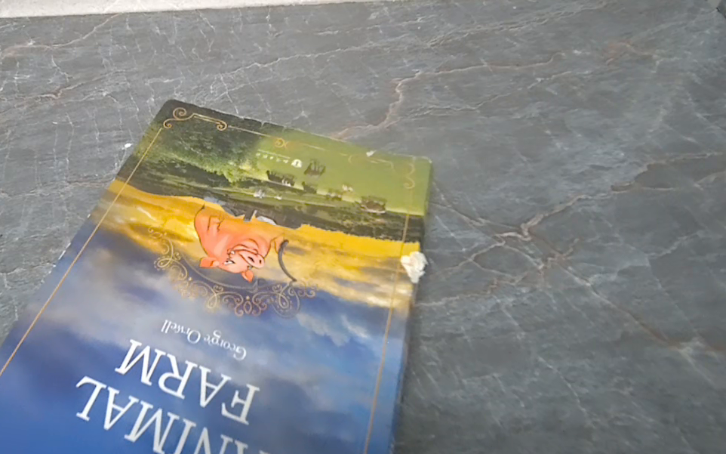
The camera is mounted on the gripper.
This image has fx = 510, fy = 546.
Of point (x=594, y=251) and point (x=21, y=347), which has the smaller depth? Return JSON.
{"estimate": "point (x=21, y=347)"}
What's the distance from my viewpoint to point (x=226, y=186)? I need it in m. Round it. Return JSON.
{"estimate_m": 0.24}
In this picture, how far from the camera is point (x=383, y=78)? I need it in m. Round it. Return JSON.
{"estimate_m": 0.34}
Distance from camera to point (x=530, y=249) minus distance to point (x=72, y=263): what is it? I need it in m. Round it. Return JSON.
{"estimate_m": 0.07}
